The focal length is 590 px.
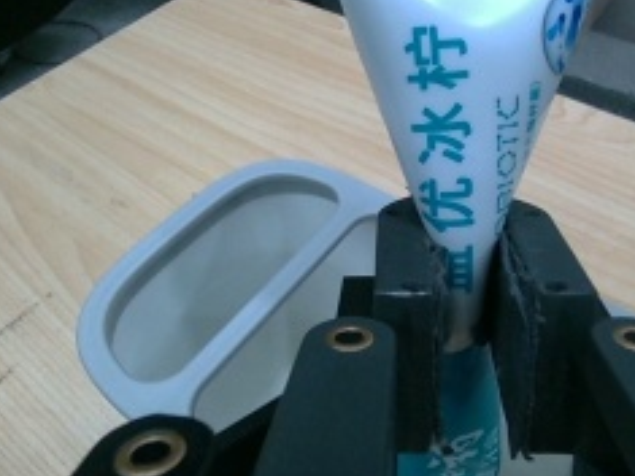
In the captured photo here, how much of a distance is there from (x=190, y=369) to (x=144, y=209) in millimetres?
204

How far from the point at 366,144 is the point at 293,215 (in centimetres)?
17.1

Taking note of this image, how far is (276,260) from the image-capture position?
0.600 feet

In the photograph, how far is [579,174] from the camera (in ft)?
0.990

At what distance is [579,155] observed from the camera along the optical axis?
0.310 metres

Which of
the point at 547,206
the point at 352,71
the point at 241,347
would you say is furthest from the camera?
the point at 352,71

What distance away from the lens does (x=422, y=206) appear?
0.281ft

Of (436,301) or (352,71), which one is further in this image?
(352,71)

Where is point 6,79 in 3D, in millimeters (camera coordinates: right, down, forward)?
(-724, -377, 1489)

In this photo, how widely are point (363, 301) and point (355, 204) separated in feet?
0.230

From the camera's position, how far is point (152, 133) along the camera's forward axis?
0.357 m

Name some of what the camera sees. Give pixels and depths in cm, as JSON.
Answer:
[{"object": "pale grey holder", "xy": [190, 290], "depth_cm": 17.0}, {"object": "white tube", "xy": [468, 60], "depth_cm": 7.0}]

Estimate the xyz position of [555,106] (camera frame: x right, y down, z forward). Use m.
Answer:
(0.145, -0.080, 0.337)

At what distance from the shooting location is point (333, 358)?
6.8 cm

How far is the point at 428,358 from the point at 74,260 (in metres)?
0.260

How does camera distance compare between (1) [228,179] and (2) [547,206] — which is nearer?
(1) [228,179]

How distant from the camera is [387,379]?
0.211 feet

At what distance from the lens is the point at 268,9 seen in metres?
0.434
